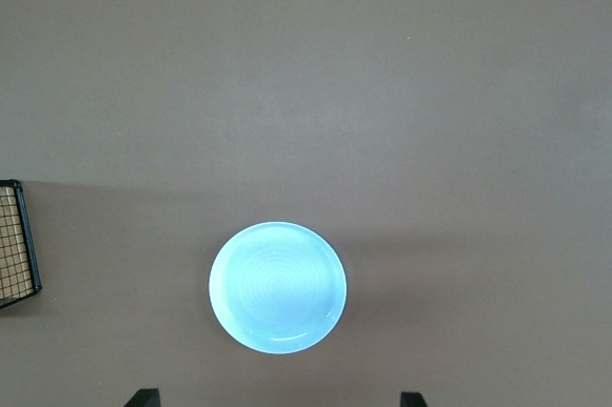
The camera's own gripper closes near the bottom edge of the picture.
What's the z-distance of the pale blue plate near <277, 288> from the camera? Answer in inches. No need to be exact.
About 22 in.

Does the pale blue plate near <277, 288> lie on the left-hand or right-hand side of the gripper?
Left.

